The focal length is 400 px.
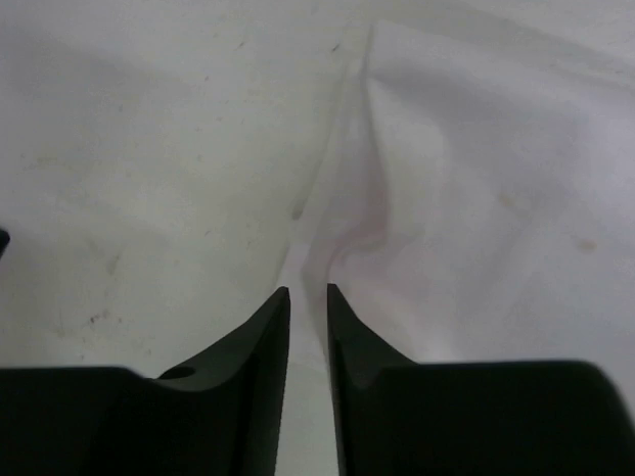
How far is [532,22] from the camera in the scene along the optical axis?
174 mm

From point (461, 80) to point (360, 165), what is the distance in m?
0.06

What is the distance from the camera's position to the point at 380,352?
0.281ft

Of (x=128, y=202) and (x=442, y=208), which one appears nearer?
(x=442, y=208)

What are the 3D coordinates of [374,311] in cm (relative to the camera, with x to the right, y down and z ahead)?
(3.1, 3.9, 21.6)

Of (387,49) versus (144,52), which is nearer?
(387,49)

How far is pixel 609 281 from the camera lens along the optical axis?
177 millimetres

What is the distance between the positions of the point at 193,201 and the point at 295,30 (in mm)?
114

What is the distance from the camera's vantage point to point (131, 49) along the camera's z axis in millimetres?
248

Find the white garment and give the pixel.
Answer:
(482, 198)

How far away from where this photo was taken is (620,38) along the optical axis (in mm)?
165

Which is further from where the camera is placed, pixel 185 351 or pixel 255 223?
pixel 185 351

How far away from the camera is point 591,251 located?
0.18m

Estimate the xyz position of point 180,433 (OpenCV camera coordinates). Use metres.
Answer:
(-0.016, 0.022, 0.045)

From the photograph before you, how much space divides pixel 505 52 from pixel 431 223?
84 millimetres

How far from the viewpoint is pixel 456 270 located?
0.653 ft

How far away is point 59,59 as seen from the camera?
10.57 inches

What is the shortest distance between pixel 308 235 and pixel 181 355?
0.411ft
